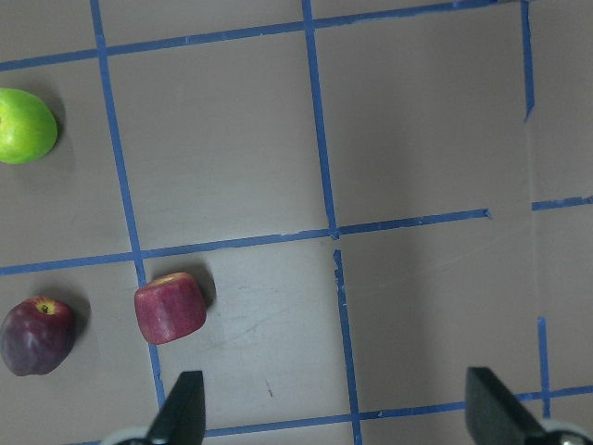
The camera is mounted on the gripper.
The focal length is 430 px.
**How far above or below the gripper's pointing line is the green apple seen at (28, 122) in the wrist camera image? Don't use digits.**
up by one hundred thirty millimetres

**What's the left-right separation from the fingertips to the green apple seen at (28, 122)? Don't use digits.**
left by three hundred millimetres

**Could you tell me how far to the left or right the red apple seen at (170, 305) is from the fingers? Don't use digits.**
left by one hundred fifty-three millimetres

**How far is the red apple seen at (170, 305) in front of your fingers, counting only the gripper's forward direction? Don't use digits.**
two hundred ninety-three millimetres

